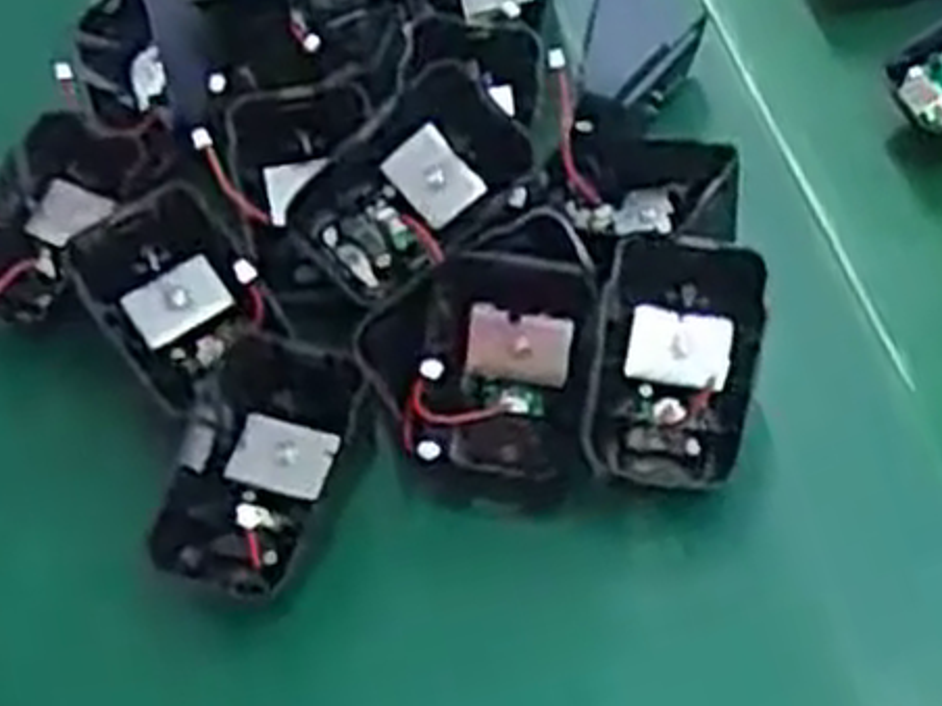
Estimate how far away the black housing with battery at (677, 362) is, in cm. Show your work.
Edge pixels: (691, 238), (662, 492)
True span: about 7.1 cm
Span in the image = sqrt((691 - 662)^2 + (492 - 238)^2) = 256 px
Focal length: about 1520 px
Depth = focal length * true span / span in the image = 1520 * 7.1 / 256 = 42.2 cm
